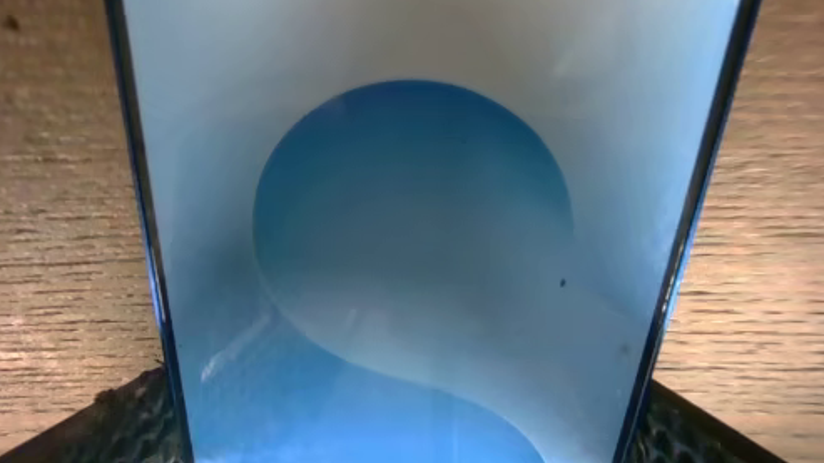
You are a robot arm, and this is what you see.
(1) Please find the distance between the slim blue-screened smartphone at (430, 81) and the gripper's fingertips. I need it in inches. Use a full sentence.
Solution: Right now, the slim blue-screened smartphone at (430, 81) is 2.2in from the gripper tips.
